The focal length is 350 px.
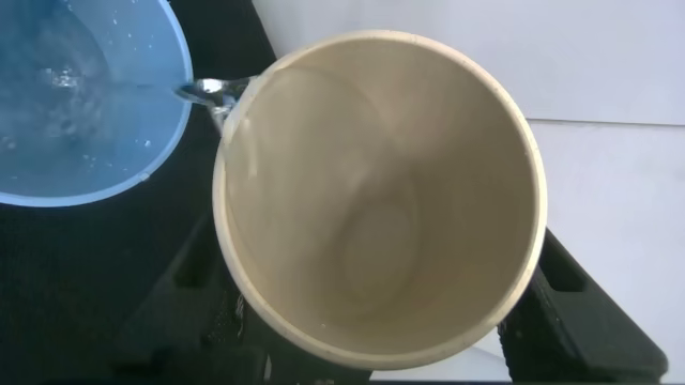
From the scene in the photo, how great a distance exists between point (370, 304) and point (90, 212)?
173 mm

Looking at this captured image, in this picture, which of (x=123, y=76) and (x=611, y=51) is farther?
(x=611, y=51)

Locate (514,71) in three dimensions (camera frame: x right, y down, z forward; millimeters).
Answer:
(121, -87, 239)

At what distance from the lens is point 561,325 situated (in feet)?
0.225

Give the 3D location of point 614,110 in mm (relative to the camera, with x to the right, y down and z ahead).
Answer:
(187, -58, 234)

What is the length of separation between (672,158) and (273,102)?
297mm

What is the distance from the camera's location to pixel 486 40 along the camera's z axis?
9.29 inches

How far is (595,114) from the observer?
0.238m

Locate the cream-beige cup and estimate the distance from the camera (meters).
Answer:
(381, 198), 0.123 meters

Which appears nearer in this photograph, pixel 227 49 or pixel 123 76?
pixel 123 76

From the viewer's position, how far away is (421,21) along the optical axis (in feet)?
0.802

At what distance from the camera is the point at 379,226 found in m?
0.123

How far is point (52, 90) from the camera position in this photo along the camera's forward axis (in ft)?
0.534

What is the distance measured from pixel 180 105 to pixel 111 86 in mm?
51

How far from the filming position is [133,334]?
66 millimetres

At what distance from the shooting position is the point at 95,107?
0.510ft

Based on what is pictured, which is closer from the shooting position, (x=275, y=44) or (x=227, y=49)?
(x=227, y=49)
